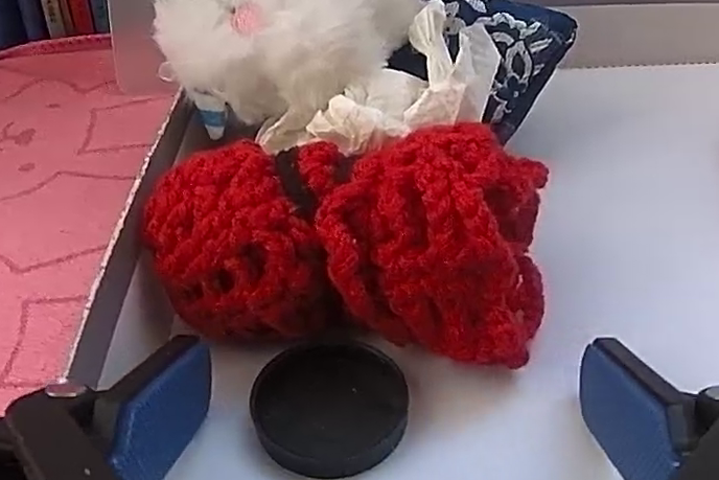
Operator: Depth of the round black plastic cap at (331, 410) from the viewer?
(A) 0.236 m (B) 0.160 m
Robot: B
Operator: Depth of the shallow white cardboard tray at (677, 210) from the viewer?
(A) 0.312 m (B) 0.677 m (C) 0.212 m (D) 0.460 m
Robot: C
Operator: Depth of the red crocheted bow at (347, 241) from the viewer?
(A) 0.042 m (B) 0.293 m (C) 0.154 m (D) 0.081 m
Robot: C
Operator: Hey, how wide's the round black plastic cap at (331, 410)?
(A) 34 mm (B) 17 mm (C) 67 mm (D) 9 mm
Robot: A
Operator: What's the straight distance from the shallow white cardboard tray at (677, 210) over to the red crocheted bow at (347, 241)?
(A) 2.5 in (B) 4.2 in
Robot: B
